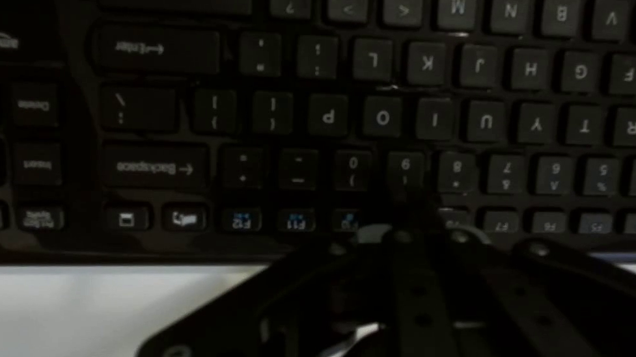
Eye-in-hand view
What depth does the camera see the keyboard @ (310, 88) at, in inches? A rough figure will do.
6
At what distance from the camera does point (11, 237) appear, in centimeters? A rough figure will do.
16
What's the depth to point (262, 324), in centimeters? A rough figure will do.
10
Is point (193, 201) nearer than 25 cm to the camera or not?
yes
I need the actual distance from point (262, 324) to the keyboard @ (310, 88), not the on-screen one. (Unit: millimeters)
89
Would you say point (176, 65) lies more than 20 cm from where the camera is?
no
